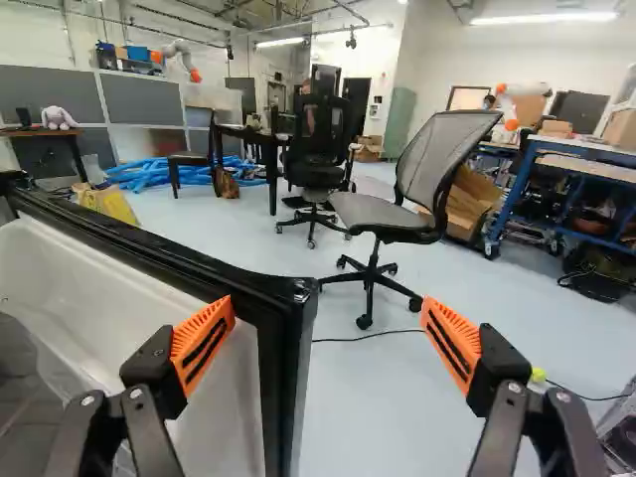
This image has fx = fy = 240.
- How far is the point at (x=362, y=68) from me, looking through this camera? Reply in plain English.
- Judging by eye, the point at (x=362, y=68) is 18.5 ft from the camera.
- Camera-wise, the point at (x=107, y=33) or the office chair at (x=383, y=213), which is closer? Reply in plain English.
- The nearer to the camera, of the point at (x=107, y=33) and the office chair at (x=383, y=213), is the office chair at (x=383, y=213).
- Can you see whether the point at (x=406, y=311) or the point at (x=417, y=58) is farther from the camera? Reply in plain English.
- Out of the point at (x=406, y=311) and the point at (x=417, y=58), the one further from the camera is the point at (x=417, y=58).
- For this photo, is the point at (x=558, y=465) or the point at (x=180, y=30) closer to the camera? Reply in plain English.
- Measured from the camera, the closer of the point at (x=558, y=465) and the point at (x=180, y=30) is the point at (x=558, y=465).
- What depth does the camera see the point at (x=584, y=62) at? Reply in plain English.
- The point at (x=584, y=62) is at a depth of 13.9 ft.
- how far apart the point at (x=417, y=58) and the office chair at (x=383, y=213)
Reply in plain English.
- The point at (x=417, y=58) and the office chair at (x=383, y=213) are 21.2 ft apart.
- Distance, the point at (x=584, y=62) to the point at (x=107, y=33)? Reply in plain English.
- The point at (x=107, y=33) lies at a distance from the point at (x=584, y=62) of about 31.5 ft.
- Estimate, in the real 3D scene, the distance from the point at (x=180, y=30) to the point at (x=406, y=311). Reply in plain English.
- Straight-line distance, the point at (x=180, y=30) to the point at (x=406, y=311): 26.7 ft.
